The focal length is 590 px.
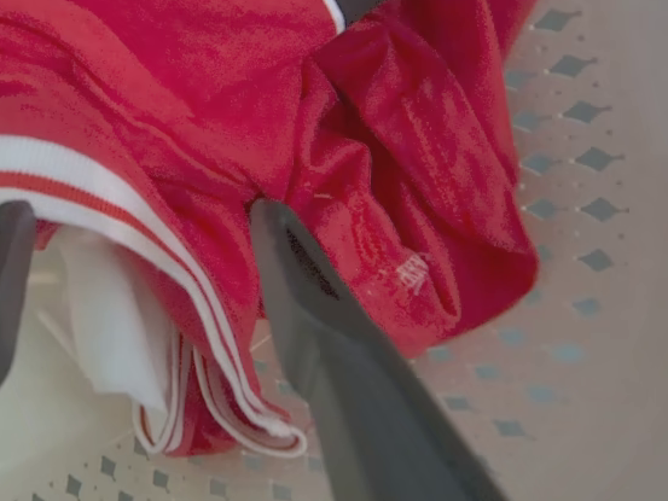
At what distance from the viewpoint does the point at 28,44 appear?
10.8 cm

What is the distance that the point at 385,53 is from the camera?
6.21 inches

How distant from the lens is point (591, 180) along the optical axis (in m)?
0.166

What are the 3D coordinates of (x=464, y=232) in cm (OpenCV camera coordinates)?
(3.2, -0.5, 16.8)

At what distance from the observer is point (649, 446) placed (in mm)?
144

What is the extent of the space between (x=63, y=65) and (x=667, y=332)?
0.144 meters

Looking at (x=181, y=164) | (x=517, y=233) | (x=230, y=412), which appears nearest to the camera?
(x=181, y=164)

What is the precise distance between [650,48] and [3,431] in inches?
8.09

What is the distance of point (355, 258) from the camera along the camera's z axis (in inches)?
6.10

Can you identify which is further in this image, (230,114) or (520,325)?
(520,325)

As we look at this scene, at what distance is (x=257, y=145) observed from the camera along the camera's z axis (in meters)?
0.141

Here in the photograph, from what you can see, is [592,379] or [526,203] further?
[526,203]

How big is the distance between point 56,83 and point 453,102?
97mm

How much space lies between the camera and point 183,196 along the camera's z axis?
0.135 m

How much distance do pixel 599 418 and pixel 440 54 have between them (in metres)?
0.090

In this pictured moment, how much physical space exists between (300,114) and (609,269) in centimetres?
8.3

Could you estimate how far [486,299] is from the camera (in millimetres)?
178

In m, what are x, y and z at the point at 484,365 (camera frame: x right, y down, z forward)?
(0.037, 0.029, 0.175)

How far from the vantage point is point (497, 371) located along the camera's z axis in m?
0.172

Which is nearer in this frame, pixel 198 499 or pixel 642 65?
pixel 642 65

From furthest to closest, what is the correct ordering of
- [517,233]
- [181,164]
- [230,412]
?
[517,233], [230,412], [181,164]

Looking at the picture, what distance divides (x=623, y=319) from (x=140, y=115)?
0.121m

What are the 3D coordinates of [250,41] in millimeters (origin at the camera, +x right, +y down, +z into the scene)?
(-17, -46, 127)
